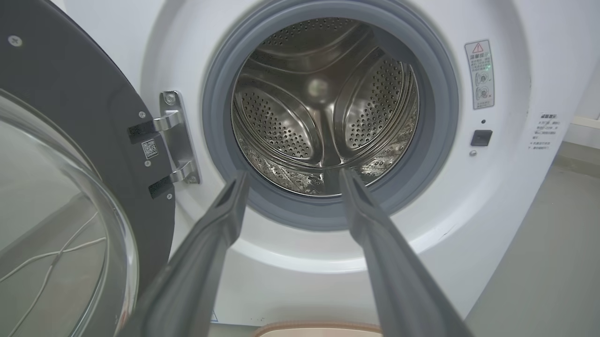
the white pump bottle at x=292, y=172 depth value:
Not in this picture
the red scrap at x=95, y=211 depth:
Not in the image
porthole (x, y):
x=327, y=117
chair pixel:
Not in this picture
